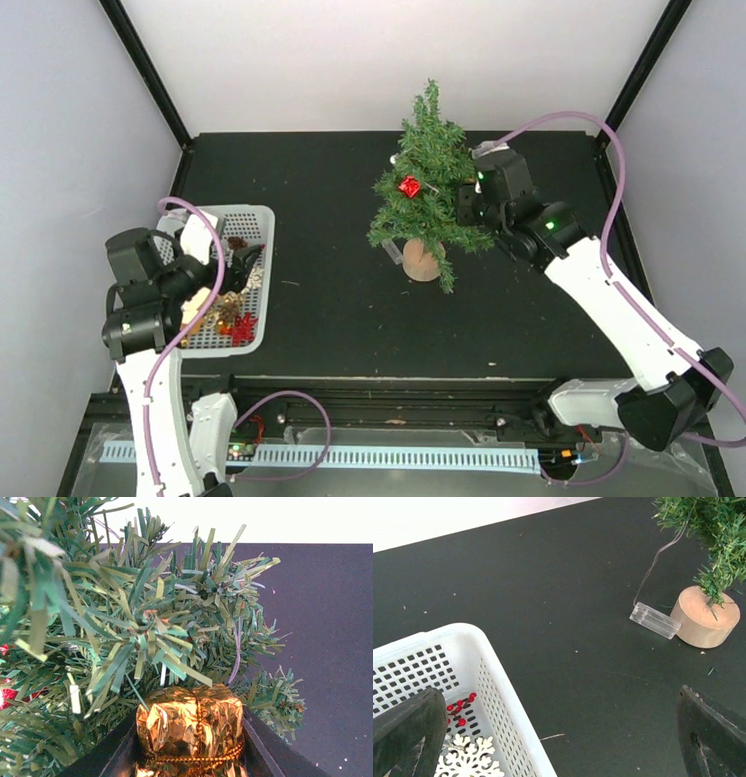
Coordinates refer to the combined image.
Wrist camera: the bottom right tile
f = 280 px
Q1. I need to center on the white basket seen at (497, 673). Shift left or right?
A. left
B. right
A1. A

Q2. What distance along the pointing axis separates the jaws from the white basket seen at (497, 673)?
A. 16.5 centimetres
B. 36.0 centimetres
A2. A

